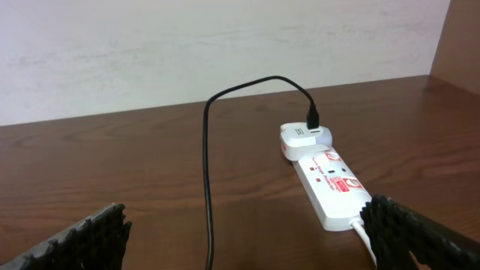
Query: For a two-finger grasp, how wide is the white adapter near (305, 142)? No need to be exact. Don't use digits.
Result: Five centimetres.
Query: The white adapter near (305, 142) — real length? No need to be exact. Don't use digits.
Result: Seven centimetres.
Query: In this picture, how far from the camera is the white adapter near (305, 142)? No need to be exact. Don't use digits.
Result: Thirty-three centimetres.
